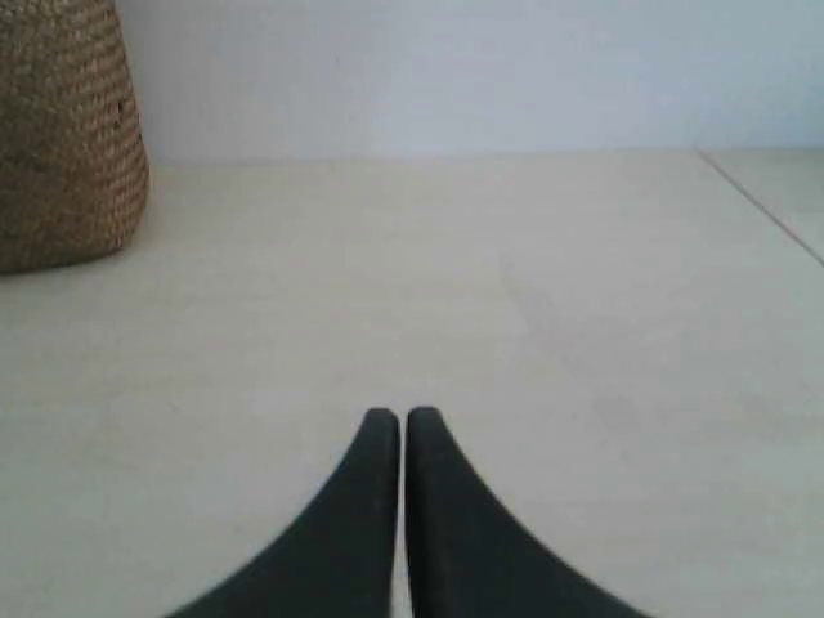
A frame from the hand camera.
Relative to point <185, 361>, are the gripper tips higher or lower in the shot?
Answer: lower
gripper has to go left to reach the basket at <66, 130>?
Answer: yes
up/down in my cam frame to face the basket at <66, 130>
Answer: up
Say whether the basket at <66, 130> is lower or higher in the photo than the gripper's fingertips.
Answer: higher
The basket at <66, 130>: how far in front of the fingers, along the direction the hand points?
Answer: approx. 36.5 cm
